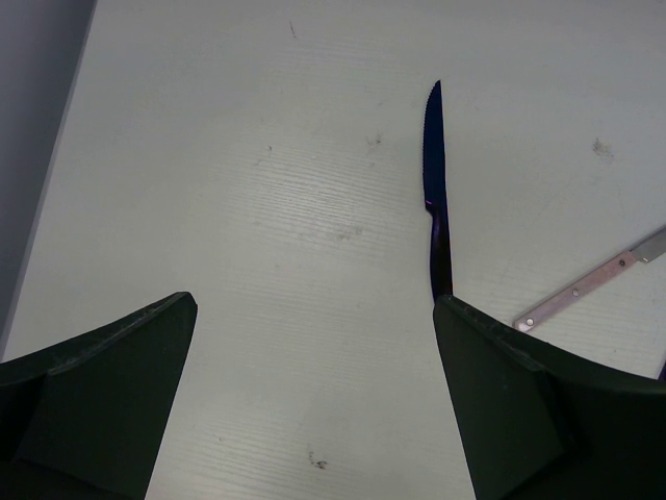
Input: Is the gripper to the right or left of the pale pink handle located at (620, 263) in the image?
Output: left
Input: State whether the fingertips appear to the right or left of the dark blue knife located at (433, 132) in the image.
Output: left
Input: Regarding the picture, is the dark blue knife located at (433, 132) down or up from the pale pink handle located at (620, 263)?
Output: up
